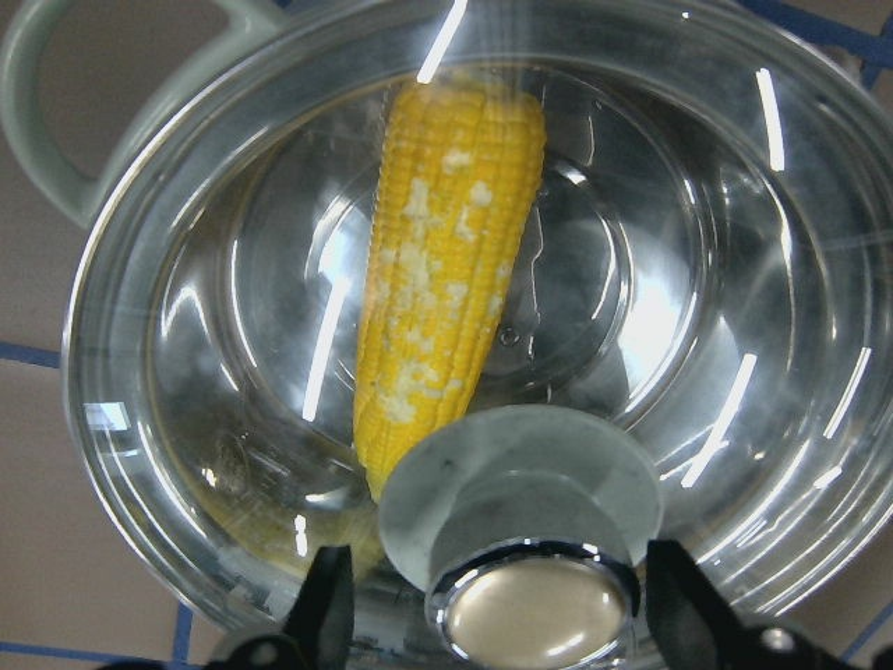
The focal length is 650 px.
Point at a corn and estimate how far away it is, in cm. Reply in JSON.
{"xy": [463, 138], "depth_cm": 18.5}
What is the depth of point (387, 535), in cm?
15.7
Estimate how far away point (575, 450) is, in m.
0.15
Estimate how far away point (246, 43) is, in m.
0.14
